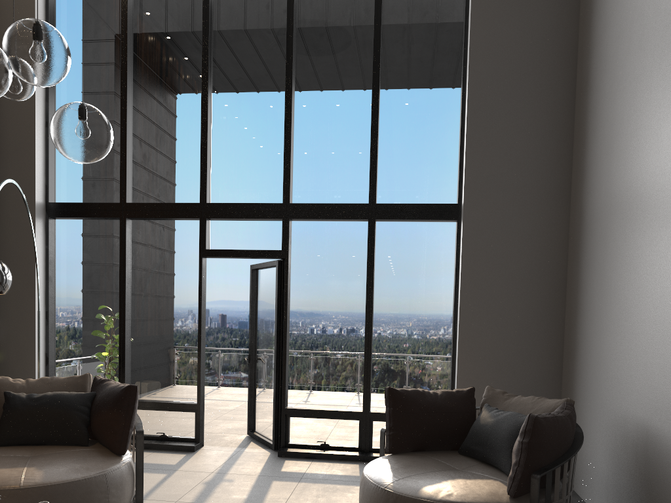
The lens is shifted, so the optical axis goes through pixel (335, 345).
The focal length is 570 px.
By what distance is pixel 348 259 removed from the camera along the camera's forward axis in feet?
18.9

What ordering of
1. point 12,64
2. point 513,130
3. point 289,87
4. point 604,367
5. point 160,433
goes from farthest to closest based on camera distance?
point 160,433 → point 289,87 → point 513,130 → point 604,367 → point 12,64

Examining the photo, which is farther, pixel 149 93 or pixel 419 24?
pixel 149 93

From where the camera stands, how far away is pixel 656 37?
3.48 meters

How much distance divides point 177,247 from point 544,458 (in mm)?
4240

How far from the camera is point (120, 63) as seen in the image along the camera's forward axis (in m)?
5.94

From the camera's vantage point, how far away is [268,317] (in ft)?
20.2

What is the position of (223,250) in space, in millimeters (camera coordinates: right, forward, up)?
(-1130, 5798, 954)

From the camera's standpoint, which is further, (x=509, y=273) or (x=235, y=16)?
(x=235, y=16)

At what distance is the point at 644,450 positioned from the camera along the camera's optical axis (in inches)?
136

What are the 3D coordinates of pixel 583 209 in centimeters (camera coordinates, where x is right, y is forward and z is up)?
(209, 482, 114)

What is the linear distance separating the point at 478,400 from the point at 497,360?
16.2 inches

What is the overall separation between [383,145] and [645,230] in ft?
9.35

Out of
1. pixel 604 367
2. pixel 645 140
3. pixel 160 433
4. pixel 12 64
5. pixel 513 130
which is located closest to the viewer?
pixel 12 64

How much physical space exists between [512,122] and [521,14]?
0.95 meters

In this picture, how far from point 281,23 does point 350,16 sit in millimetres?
696

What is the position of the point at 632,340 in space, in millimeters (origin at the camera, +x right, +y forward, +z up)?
(1912, 3690, 30)

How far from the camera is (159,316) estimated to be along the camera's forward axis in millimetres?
6028

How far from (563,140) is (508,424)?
289 centimetres

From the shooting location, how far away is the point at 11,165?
19.2 feet

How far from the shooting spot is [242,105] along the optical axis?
19.1ft

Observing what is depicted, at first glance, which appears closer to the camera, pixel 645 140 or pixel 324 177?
pixel 645 140

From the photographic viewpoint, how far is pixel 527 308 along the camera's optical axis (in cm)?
531
